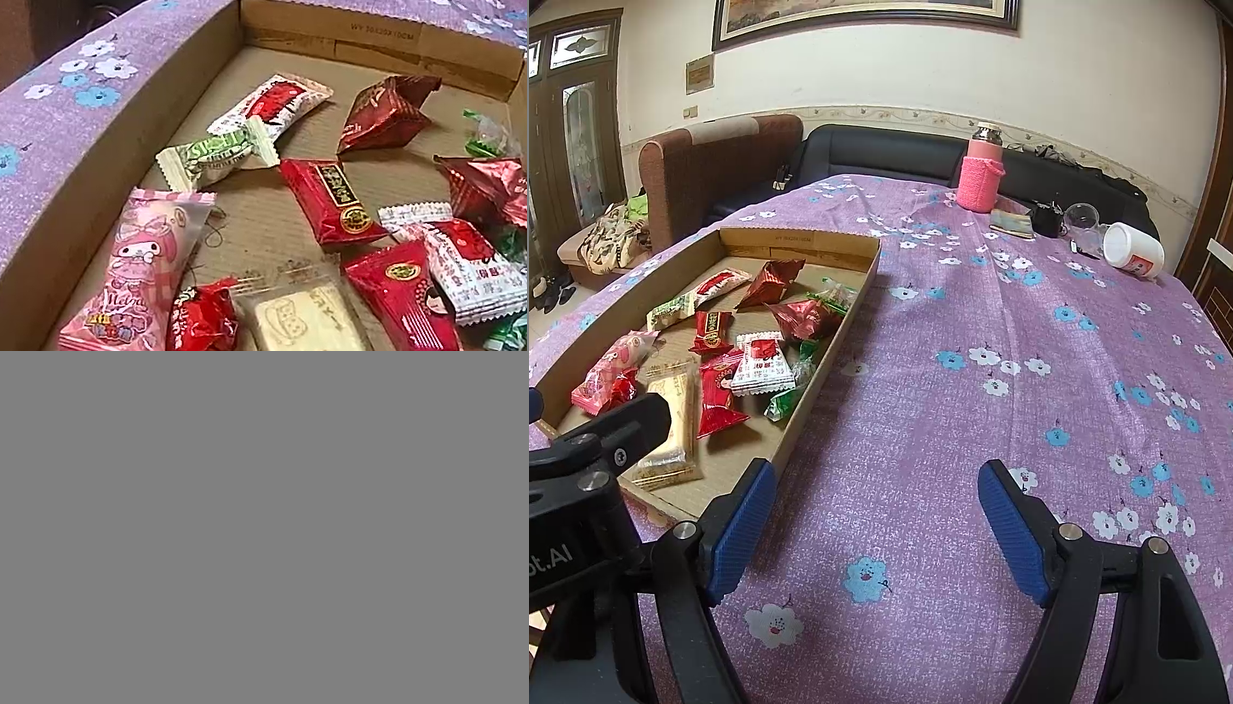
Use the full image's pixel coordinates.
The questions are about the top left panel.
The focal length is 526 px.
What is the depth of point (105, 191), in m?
0.218
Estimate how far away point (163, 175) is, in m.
0.254
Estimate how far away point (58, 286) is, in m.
0.188
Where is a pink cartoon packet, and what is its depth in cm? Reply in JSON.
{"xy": [130, 285], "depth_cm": 17.6}
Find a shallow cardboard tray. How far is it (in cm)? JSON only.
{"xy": [62, 200], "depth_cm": 18.9}
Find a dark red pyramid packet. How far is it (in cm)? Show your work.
Location: (385, 110)
Opposite edges: (381, 80), (395, 148)
Span in pixels = √((395 − 381)² + (148 − 80)²) = 69 px
Physical span ≈ 3.8 cm
Distance from the camera = focal length × physical span / span in pixels = 526 × 3.8 / 69 = 29.0 cm
